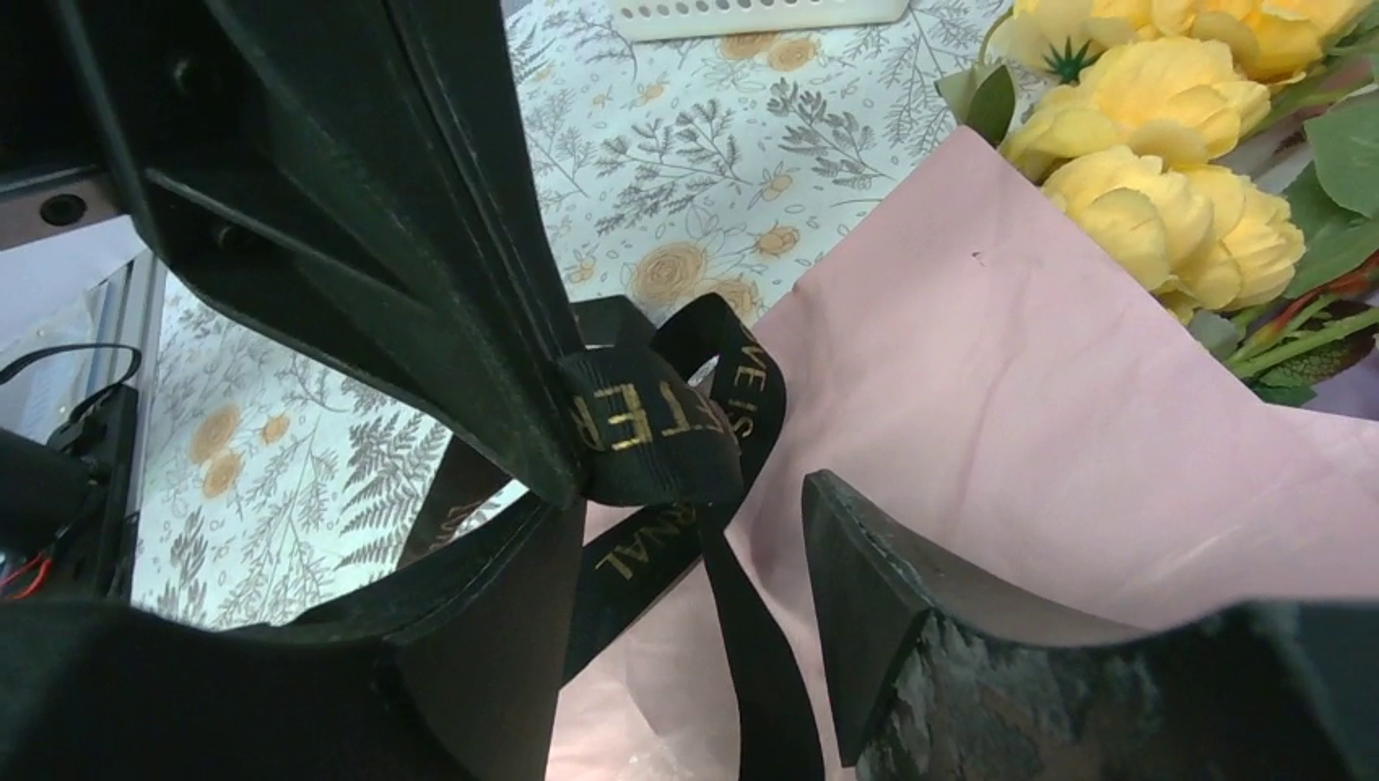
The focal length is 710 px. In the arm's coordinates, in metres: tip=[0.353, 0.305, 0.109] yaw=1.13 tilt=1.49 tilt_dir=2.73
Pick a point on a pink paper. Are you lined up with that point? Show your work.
Pink paper: at (1017, 405)
Spot straight below the gripper: (692, 485)
Gap right in the picture ~ 0.070 m
Gap up in the picture ~ 0.024 m
Picture right, in the arm's axes = (cos(yaw), sin(yaw)) = (cos(1.13), sin(1.13)) = (0.427, 0.904)
Picture up, in the arm's axes = (-sin(yaw), cos(yaw)) = (-0.904, 0.427)
Move = gap right * picture right + gap up * picture up = 0.070 * (0.427, 0.904) + 0.024 * (-0.904, 0.427) = (0.008, 0.074) m
Goal = tip + move = (0.353, 0.305) + (0.008, 0.074) = (0.361, 0.379) m
Distance to move = sqrt(0.008**2 + 0.074**2) = 0.074 m
Lined up (within 0.02 m)? 0.074 >= 0.02, so no
